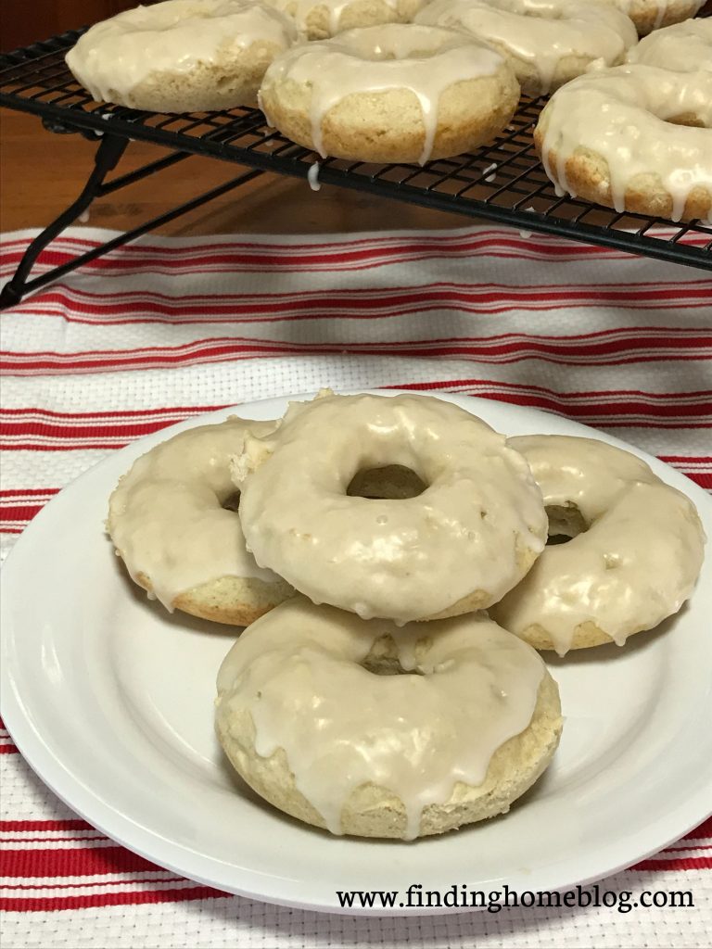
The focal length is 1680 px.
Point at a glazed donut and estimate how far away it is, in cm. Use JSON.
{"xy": [385, 720], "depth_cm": 41.1}
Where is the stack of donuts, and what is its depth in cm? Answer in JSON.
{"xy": [401, 596], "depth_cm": 42.3}
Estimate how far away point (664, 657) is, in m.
0.471
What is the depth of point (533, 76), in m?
0.598
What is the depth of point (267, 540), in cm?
43.6
